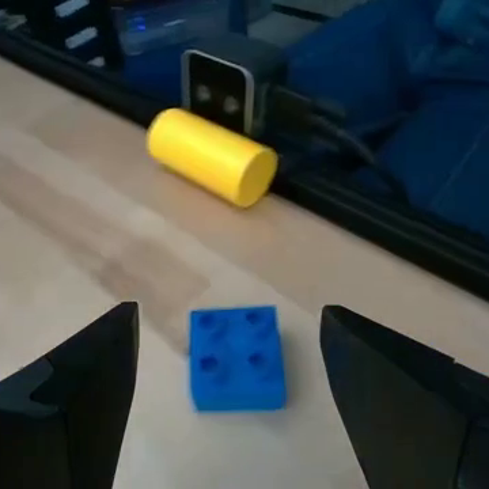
### How far is the yellow plastic cylinder from the end of the gripper fingers?
A) 16.1 centimeters
B) 11.3 centimeters
B

